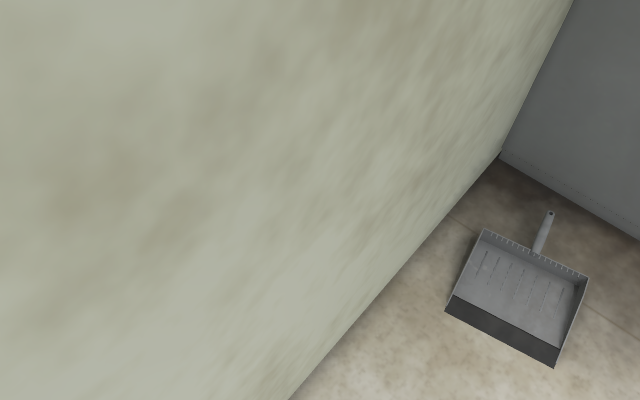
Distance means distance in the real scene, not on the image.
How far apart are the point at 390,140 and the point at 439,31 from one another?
134mm

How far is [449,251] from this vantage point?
1.215m

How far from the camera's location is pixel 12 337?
11.27 inches

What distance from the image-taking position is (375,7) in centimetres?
40.1

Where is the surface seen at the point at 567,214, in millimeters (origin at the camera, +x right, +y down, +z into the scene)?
(612, 36, 1293)

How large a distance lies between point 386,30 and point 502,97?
2.090ft

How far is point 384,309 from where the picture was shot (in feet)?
3.686

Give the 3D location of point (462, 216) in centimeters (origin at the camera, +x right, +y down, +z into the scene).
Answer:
(34.7, 4.0, 127.5)

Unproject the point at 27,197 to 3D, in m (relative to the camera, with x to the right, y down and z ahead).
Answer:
(-0.135, -0.001, 0.241)

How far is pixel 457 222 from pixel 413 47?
0.820 metres

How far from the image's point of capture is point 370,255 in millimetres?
869

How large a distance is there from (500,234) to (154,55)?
113.0 centimetres

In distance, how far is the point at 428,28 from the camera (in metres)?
0.510

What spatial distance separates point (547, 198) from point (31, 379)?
1254mm

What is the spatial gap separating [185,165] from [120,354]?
6.57 inches

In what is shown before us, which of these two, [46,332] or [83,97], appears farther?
[46,332]

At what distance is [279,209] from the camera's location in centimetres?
47.2

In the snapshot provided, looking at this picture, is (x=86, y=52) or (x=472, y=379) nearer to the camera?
(x=86, y=52)

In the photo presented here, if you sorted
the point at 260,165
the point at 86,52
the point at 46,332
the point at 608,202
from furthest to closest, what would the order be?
the point at 608,202, the point at 260,165, the point at 46,332, the point at 86,52

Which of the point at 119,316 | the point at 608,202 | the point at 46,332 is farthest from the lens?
the point at 608,202

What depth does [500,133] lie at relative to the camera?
4.033 feet

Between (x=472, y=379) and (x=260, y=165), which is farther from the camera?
(x=472, y=379)

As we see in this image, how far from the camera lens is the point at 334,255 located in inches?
27.49
